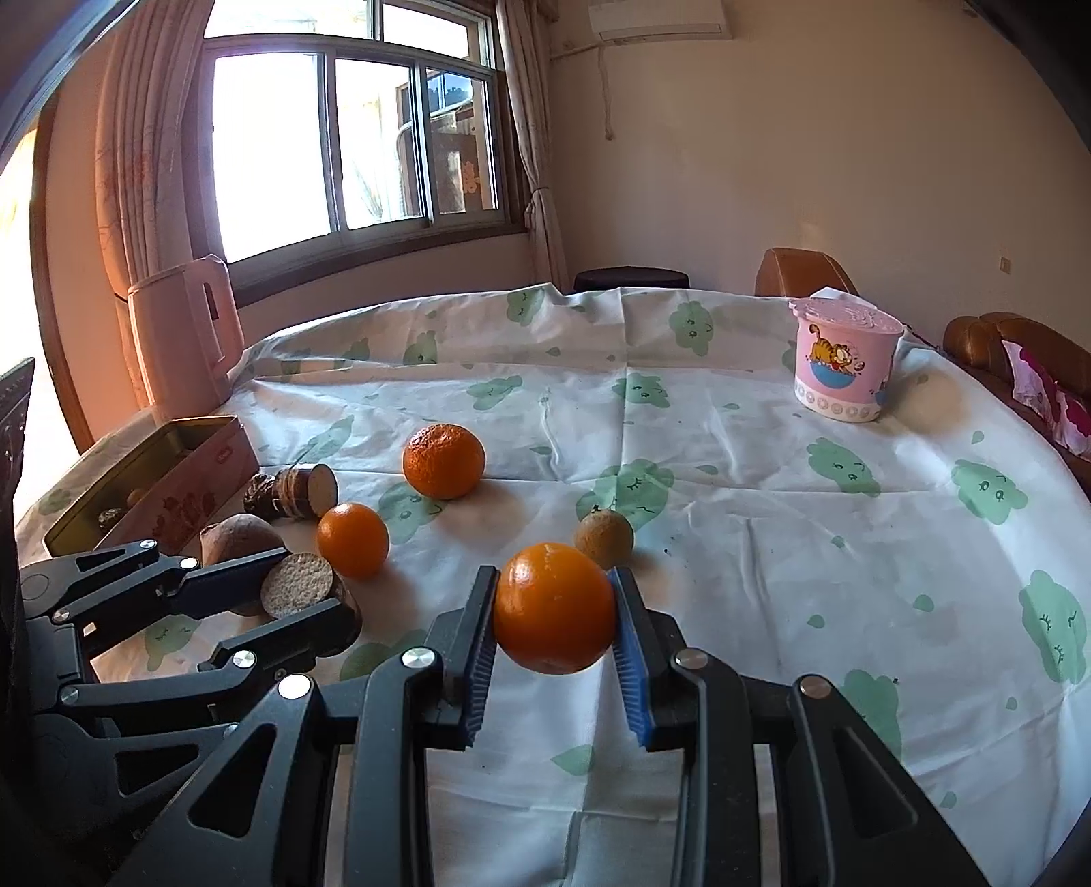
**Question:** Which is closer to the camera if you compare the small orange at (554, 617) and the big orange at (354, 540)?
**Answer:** small orange

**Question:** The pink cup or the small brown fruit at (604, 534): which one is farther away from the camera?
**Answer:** pink cup

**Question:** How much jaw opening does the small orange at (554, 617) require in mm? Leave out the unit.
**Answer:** 30

